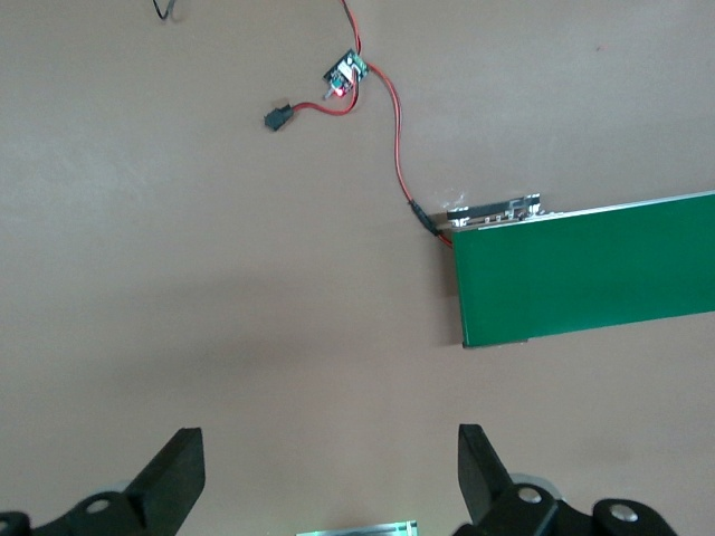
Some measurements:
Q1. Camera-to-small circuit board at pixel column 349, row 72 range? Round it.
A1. 54 centimeters

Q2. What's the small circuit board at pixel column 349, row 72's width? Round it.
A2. 3 centimeters

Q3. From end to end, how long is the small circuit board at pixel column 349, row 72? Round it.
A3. 6 centimeters

